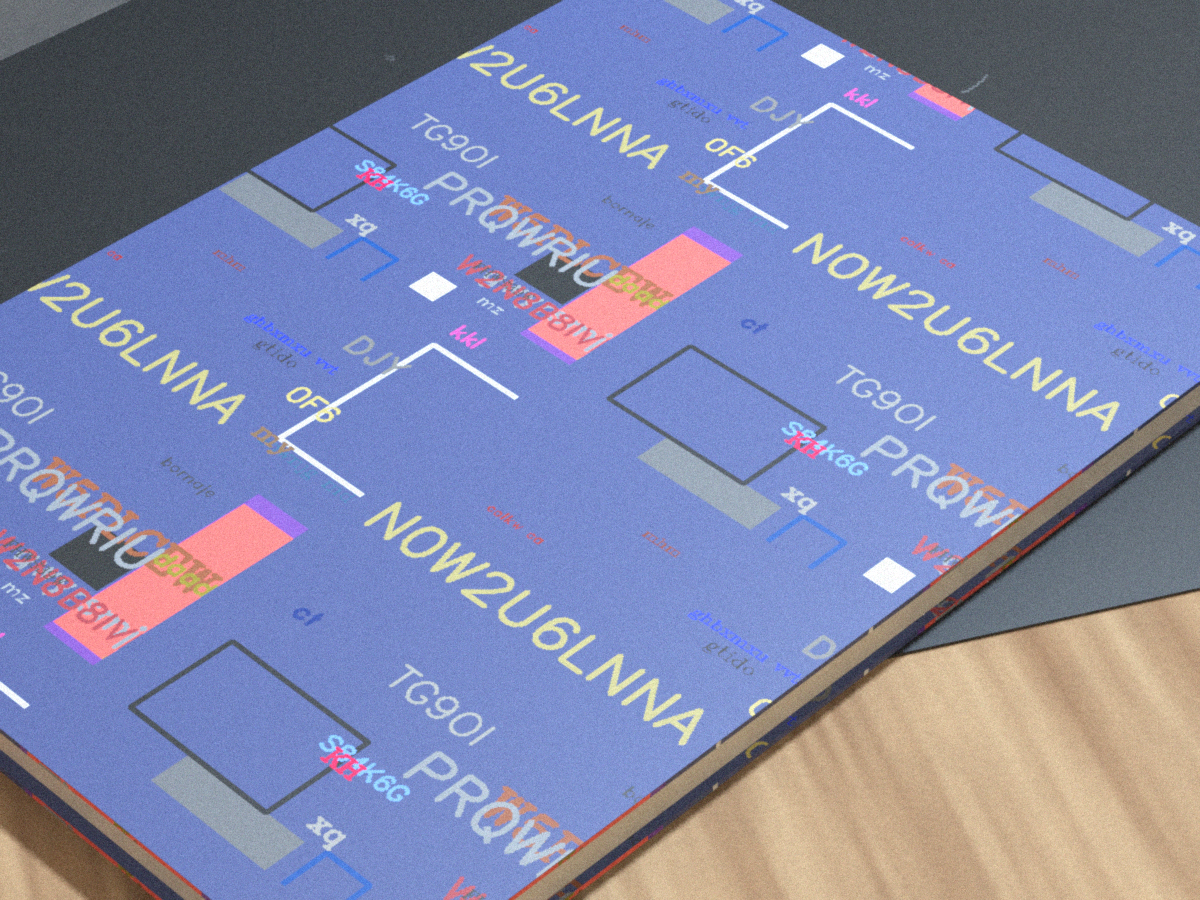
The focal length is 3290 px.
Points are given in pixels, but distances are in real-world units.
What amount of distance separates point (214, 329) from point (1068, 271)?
132mm

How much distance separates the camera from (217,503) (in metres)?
0.463

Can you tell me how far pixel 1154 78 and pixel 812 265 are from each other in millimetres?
93

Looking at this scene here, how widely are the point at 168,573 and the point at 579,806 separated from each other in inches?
2.78

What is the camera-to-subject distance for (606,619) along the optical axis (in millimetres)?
448

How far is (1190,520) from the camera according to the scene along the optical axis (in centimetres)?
48.0

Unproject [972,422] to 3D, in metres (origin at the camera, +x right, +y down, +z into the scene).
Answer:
(0.054, -0.004, 0.481)

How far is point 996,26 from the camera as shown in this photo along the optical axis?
578 mm

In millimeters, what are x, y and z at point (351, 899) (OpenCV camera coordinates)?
(-31, 56, 408)

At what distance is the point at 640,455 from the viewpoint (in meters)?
0.474

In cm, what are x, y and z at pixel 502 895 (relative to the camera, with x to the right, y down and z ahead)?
(-1.2, 5.5, 40.9)

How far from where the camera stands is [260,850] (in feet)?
1.357

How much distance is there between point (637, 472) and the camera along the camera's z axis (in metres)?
0.471

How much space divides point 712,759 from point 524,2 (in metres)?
0.190

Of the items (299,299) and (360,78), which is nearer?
(299,299)

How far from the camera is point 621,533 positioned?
1.512ft

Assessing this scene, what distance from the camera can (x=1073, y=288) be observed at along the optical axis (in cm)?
50.7

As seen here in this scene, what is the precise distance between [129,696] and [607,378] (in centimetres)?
9.3

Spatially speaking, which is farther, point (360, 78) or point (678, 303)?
point (360, 78)

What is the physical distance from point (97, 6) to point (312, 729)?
189 mm

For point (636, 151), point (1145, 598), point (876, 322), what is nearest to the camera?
point (1145, 598)

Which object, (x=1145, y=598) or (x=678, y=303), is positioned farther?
(x=678, y=303)

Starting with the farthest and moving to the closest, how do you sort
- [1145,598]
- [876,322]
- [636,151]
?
[636,151]
[876,322]
[1145,598]
